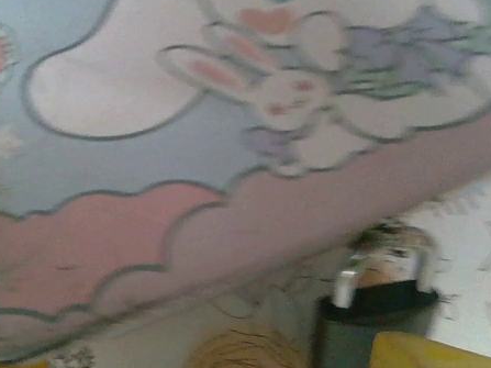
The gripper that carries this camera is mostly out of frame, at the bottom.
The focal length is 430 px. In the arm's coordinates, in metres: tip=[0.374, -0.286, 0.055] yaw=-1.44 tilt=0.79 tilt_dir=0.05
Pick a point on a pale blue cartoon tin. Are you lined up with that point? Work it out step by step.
Pale blue cartoon tin: pixel (174, 102)
Where the gripper would land if it went straight down: (197, 356)
Gap right in the image ≈ -0.008 m
Gap up in the image ≈ 0.040 m
Image right, in the arm's axes = (cos(yaw), sin(yaw)) = (cos(-1.44), sin(-1.44)) = (0.130, -0.991)
Image up, in the arm's axes = (-sin(yaw), cos(yaw)) = (0.991, 0.130)
Move = gap right * image right + gap up * image up = -0.008 * (0.130, -0.991) + 0.040 * (0.991, 0.130) = (0.039, 0.013) m
Goal = tip + move = (0.374, -0.286) + (0.039, 0.013) = (0.413, -0.273) m
Length of the move = sqrt(0.039^2 + 0.013^2) = 0.041 m
Lined up (within 0.02 m)? 0.041 >= 0.02, so no
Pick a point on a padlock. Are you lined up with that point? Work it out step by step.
Padlock: pixel (369, 324)
Where the gripper would land if it went straight down: (197, 356)
Gap right in the image ≈ 0.041 m
Gap up in the image ≈ 0.008 m
Image right, in the arm's axes = (cos(yaw), sin(yaw)) = (cos(-1.44), sin(-1.44)) = (0.130, -0.991)
Image up, in the arm's axes = (-sin(yaw), cos(yaw)) = (0.991, 0.130)
Move = gap right * image right + gap up * image up = 0.041 * (0.130, -0.991) + 0.008 * (0.991, 0.130) = (0.013, -0.040) m
Goal = tip + move = (0.374, -0.286) + (0.013, -0.040) = (0.387, -0.326) m
Length of the move = sqrt(0.013^2 + (-0.040)^2) = 0.042 m
Lined up (within 0.02 m)? 0.042 >= 0.02, so no
